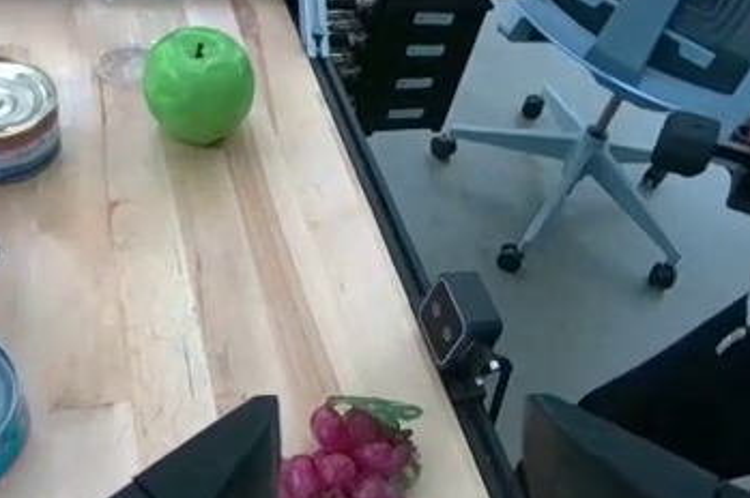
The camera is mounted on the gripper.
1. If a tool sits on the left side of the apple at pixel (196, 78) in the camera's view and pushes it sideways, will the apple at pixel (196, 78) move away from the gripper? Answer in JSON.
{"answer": "no"}
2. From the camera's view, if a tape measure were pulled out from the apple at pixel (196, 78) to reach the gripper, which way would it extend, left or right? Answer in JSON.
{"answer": "right"}
